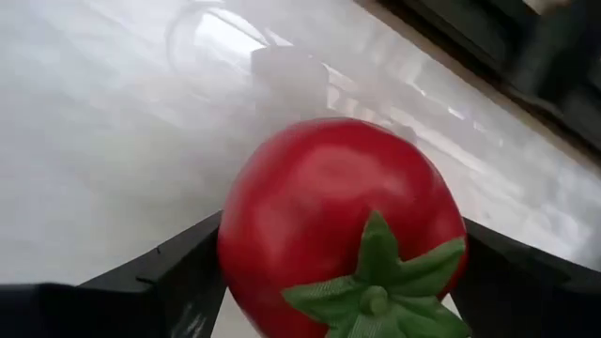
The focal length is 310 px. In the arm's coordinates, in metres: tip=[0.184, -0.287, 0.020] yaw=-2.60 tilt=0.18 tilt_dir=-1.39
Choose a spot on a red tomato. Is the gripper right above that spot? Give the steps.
Red tomato: pixel (343, 225)
Going straight down, the gripper lands at: (330, 221)
Offset right in the image ≈ -0.005 m, ignoring height (the point only appears right of the landing spot because of the viewpoint)
Offset up in the image ≈ 0.016 m
Image right, in the arm's axes = (cos(yaw), sin(yaw)) = (cos(-2.60), sin(-2.60)) = (-0.857, -0.516)
Image up, in the arm's axes = (-sin(yaw), cos(yaw)) = (0.516, -0.857)
Move = offset right × image right + offset up × image up = -0.005 × (-0.857, -0.516) + 0.016 × (0.516, -0.857) = (0.013, -0.011) m
Goal = tip + move = (0.184, -0.287) + (0.013, -0.011) = (0.197, -0.298) m
Length of the move = √(0.013² + (-0.011)²) = 0.017 m
Lined up (within 0.02 m)? 0.017 < 0.02, so yes
